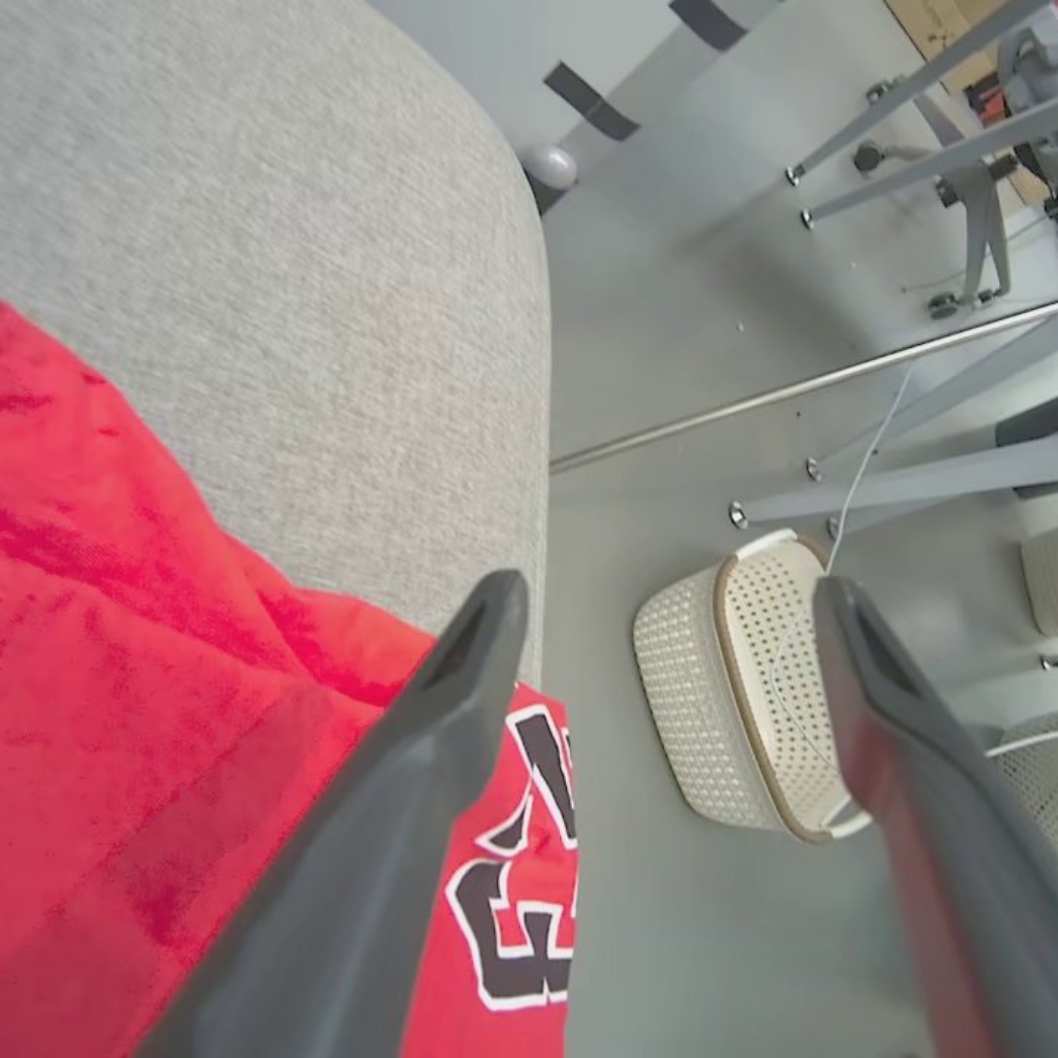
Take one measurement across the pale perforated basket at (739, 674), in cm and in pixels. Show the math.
Actual size ≈ 29.2 cm
Opposite edges: (720, 562), (766, 828)
Size in pixels = sqrt((766 - 720)^2 + (828 - 562)^2) = 270 px
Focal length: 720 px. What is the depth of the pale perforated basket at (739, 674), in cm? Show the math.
Distance from the camera = focal length * actual size / size in pixels = 720 * 29.2 / 270 = 77.9 cm
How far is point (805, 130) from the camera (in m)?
1.561
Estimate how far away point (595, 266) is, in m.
0.979
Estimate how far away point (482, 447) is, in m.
0.268
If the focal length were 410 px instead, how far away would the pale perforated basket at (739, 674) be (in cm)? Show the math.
Distance from the camera = focal length * actual size / size in pixels = 410 * 29.2 / 270 = 44.3 cm
